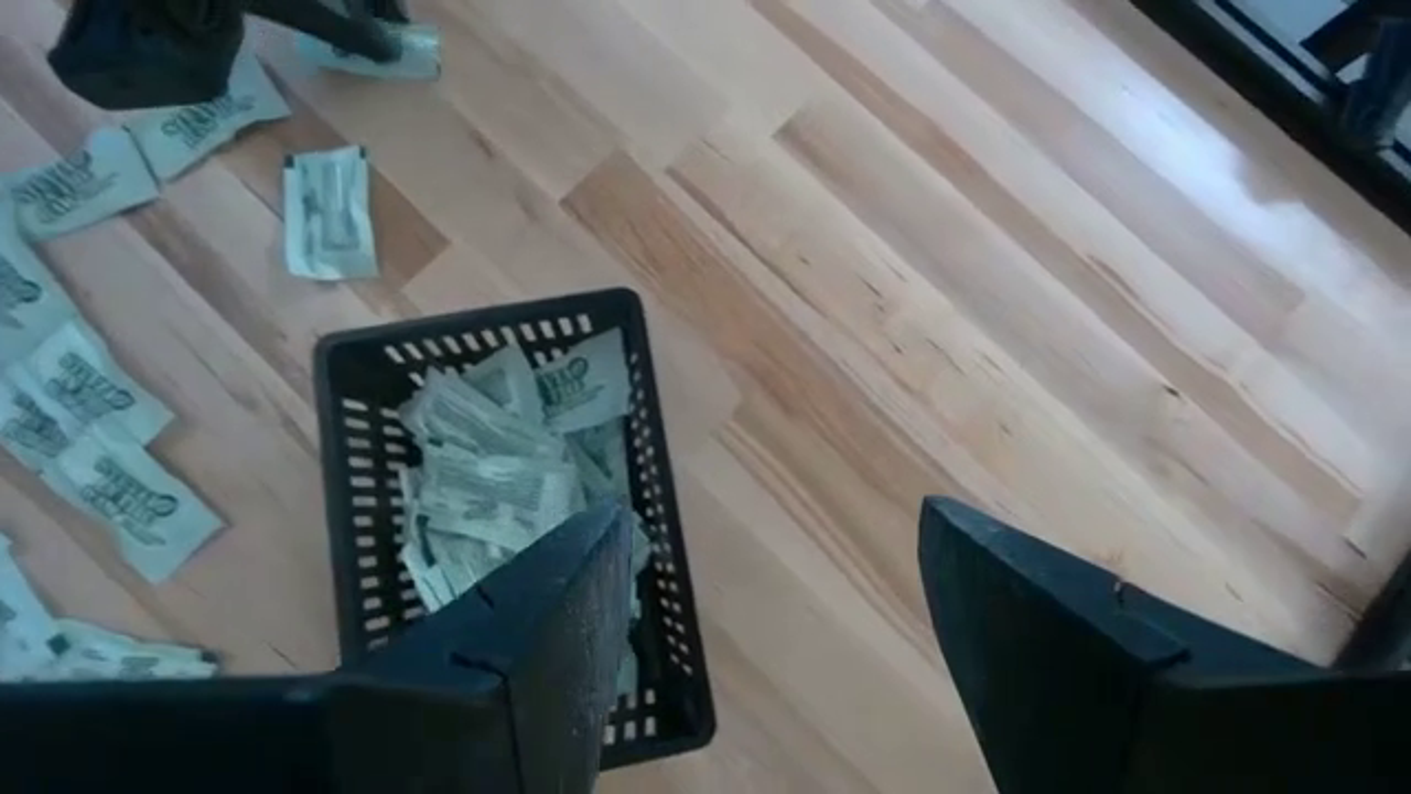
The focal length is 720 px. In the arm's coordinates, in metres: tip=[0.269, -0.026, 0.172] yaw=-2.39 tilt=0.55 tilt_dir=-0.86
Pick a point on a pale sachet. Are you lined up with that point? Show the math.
Pale sachet: pixel (76, 190)
Going straight down, the gripper lands at: (734, 530)
Error right in the picture ≈ -0.276 m
Error up in the picture ≈ 0.139 m
Picture right, in the arm's axes = (cos(yaw), sin(yaw)) = (cos(-2.39), sin(-2.39)) = (-0.731, -0.683)
Picture up, in the arm's axes = (-sin(yaw), cos(yaw)) = (0.683, -0.731)
Move = error right × picture right + error up × picture up = -0.276 × (-0.731, -0.683) + 0.139 × (0.683, -0.731) = (0.297, 0.087) m
Target = tip + move = (0.269, -0.026) + (0.297, 0.087) = (0.566, 0.061) m
Distance to move = √(0.297² + 0.087²) = 0.309 m
Lined up (within 0.02 m)? 0.309 ≥ 0.02, so no
